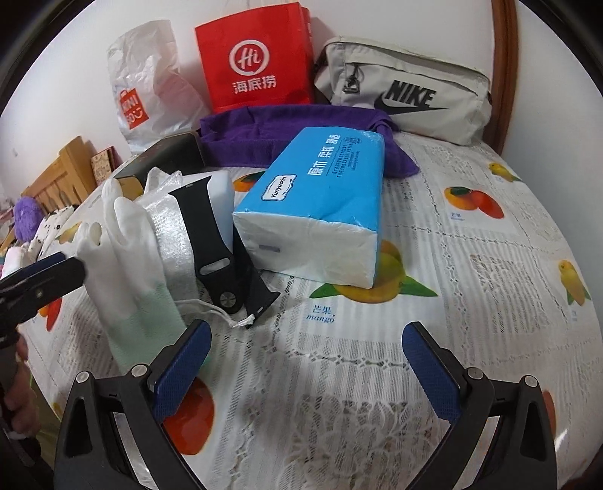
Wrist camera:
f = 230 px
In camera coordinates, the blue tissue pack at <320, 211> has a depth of 125 millimetres.
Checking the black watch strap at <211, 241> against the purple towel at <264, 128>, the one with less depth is the black watch strap.
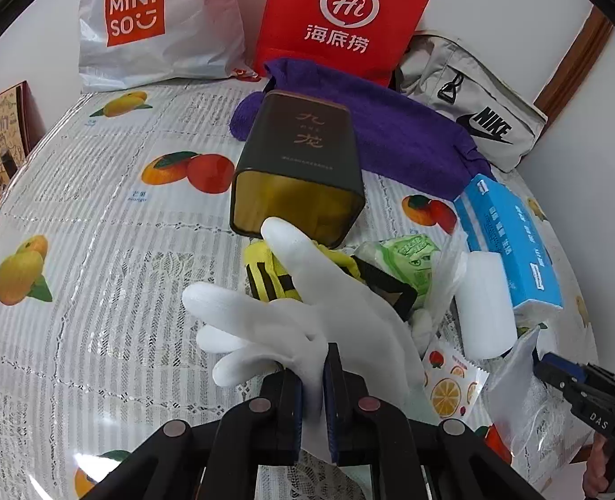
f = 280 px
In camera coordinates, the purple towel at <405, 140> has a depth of 349 millimetres.
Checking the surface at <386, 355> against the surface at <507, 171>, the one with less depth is the surface at <386, 355>.
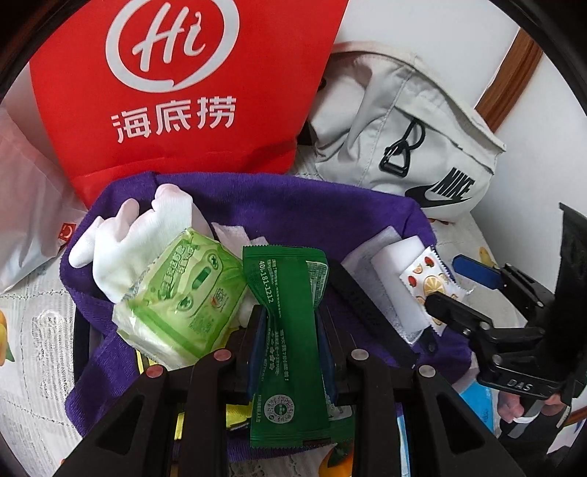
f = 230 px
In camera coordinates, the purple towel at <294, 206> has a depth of 211 millimetres.
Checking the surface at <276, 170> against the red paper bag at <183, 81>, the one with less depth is the red paper bag at <183, 81>.
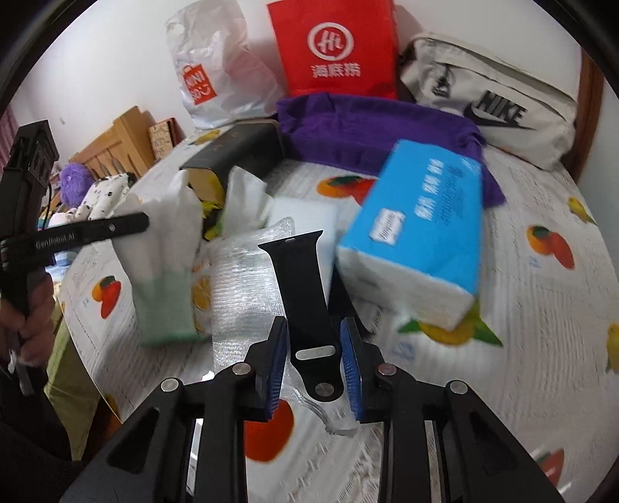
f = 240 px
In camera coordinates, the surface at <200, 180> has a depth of 248 millimetres.
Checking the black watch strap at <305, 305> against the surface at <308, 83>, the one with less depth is the black watch strap at <305, 305>.
